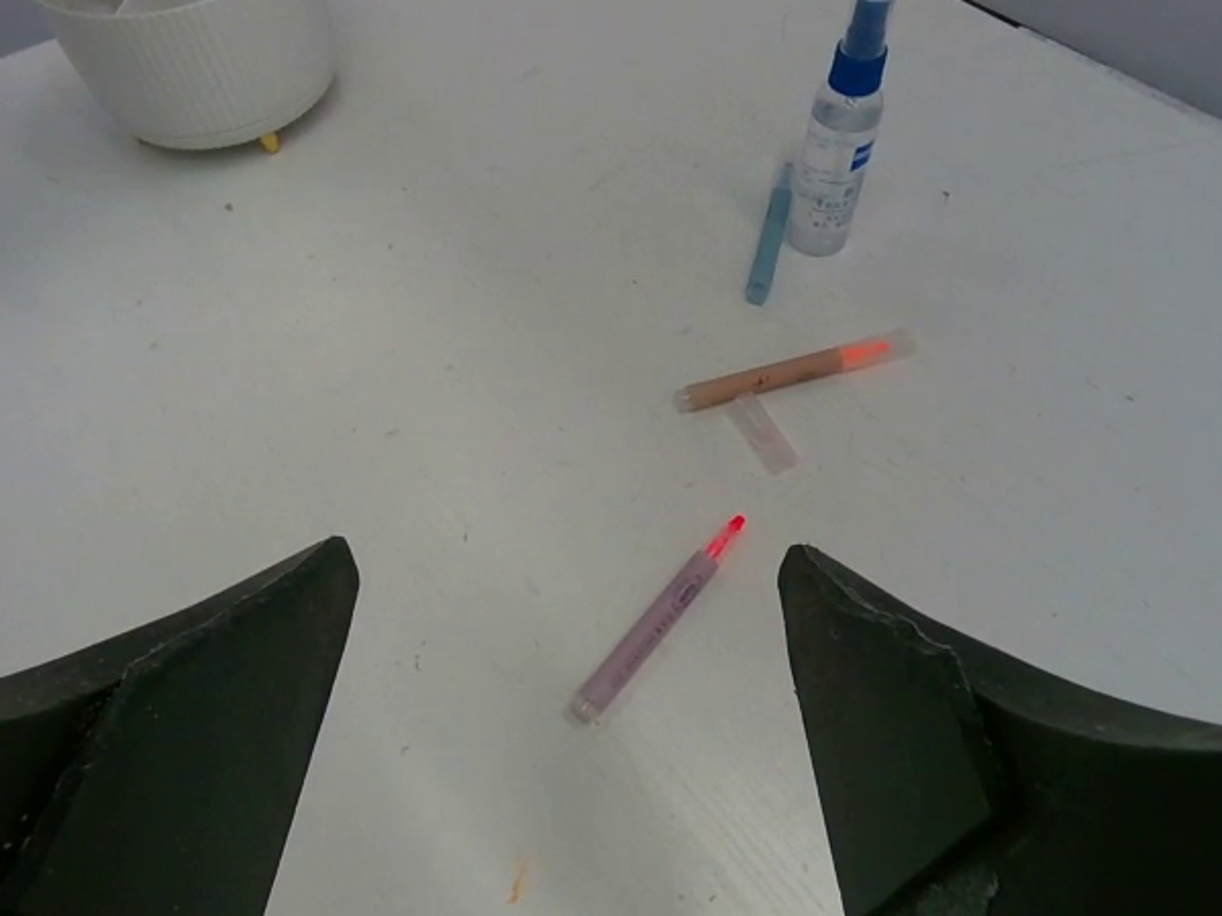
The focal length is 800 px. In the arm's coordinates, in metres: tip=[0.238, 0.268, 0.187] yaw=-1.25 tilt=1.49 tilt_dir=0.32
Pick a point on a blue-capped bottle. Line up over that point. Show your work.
Blue-capped bottle: at (839, 135)
Going straight down, the gripper lands at: (595, 787)
Offset right in the picture ≈ 0.113 m
Offset up in the picture ≈ 0.264 m
Picture right, in the arm's axes = (cos(yaw), sin(yaw)) = (cos(-1.25), sin(-1.25)) = (0.315, -0.949)
Picture up, in the arm's axes = (-sin(yaw), cos(yaw)) = (0.949, 0.315)
Move = offset right * picture right + offset up * picture up = 0.113 * (0.315, -0.949) + 0.264 * (0.949, 0.315) = (0.286, -0.024) m
Target = tip + move = (0.238, 0.268) + (0.286, -0.024) = (0.524, 0.244) m
Distance to move = sqrt(0.286^2 + (-0.024)^2) = 0.287 m
Lined up before the move (within 0.02 m)? 0.287 >= 0.02, so no
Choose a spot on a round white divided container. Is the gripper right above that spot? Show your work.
Round white divided container: at (205, 60)
Going straight down, the gripper lands at: (595, 787)
Offset right in the picture ≈ -0.207 m
Offset up in the picture ≈ 0.348 m
Picture right, in the arm's axes = (cos(yaw), sin(yaw)) = (cos(-1.25), sin(-1.25)) = (0.315, -0.949)
Picture up, in the arm's axes = (-sin(yaw), cos(yaw)) = (0.949, 0.315)
Move = offset right * picture right + offset up * picture up = -0.207 * (0.315, -0.949) + 0.348 * (0.949, 0.315) = (0.265, 0.306) m
Target = tip + move = (0.238, 0.268) + (0.265, 0.306) = (0.503, 0.574) m
Distance to move = sqrt(0.265^2 + 0.306^2) = 0.405 m
Lined up (within 0.02 m)? 0.405 >= 0.02, so no
